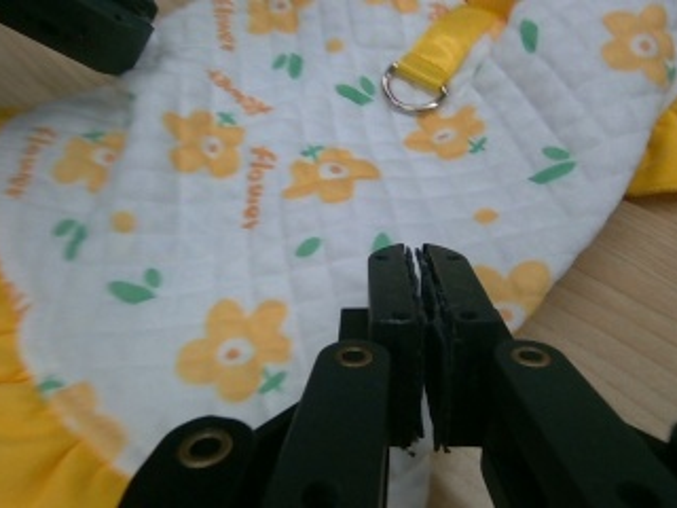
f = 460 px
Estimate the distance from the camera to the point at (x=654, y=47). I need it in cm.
Approx. 13.7 centimeters

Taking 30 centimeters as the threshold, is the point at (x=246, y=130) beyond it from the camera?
Nope

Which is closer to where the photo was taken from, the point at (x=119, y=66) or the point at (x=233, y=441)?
The point at (x=233, y=441)

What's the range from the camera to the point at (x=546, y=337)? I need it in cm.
Approx. 12.3 centimeters

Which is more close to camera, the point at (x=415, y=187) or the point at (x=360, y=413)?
The point at (x=360, y=413)

